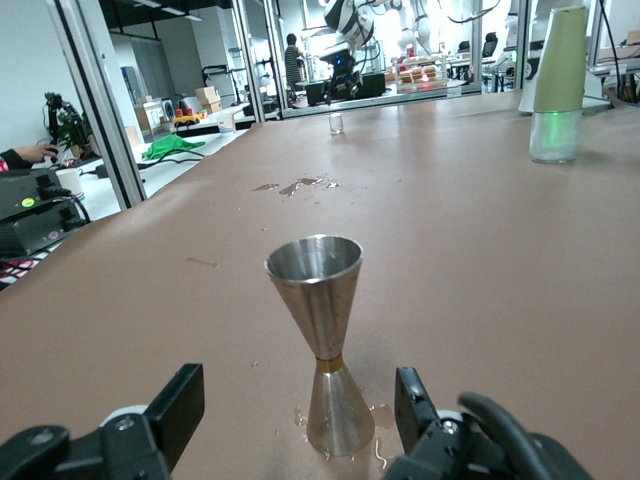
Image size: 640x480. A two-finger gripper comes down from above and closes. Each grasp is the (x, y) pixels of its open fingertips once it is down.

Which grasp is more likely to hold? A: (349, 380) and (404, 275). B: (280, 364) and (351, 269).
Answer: B

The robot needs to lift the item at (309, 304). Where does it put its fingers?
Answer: [[252, 320], [389, 297]]

